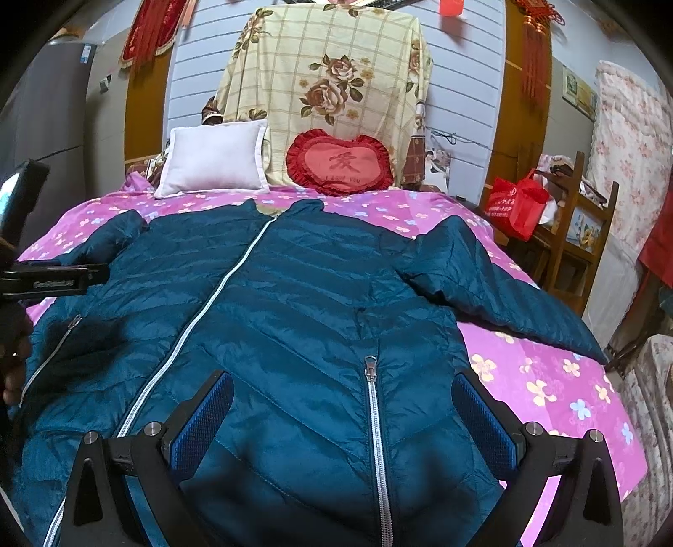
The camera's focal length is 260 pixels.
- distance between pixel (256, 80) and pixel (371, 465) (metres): 1.26
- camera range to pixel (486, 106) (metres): 0.89
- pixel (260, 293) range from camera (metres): 0.29
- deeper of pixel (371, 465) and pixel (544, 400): pixel (544, 400)
